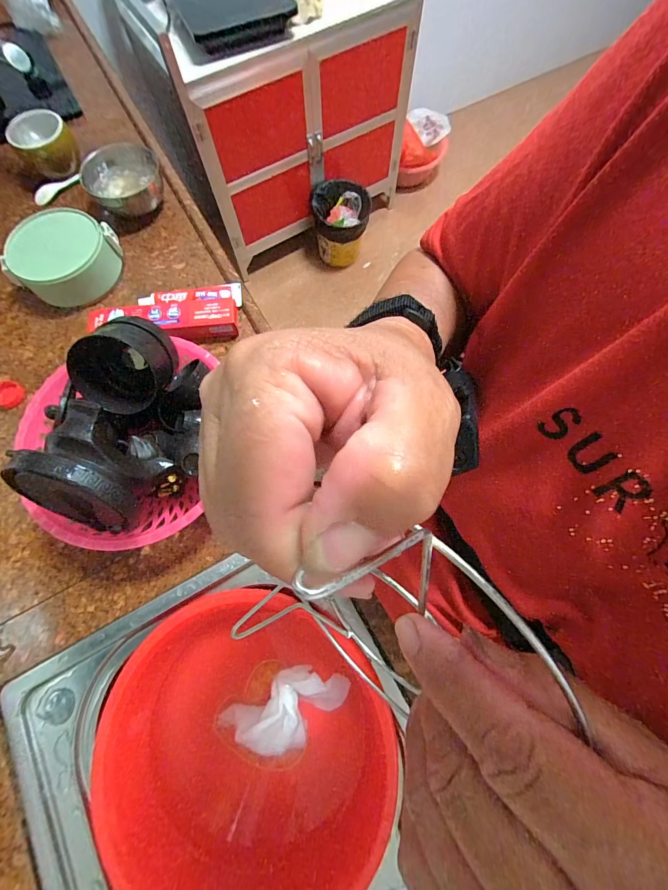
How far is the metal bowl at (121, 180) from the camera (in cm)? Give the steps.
Opposite edges: (79, 180), (162, 180)
True size ≈ 14.4 cm
Size in pixels = 162 − 79 = 83 px
Focal length ≈ 340 px
Distance from the camera = focal length × true size / size in pixels = 340 × 14.4 / 83 = 59.0 cm
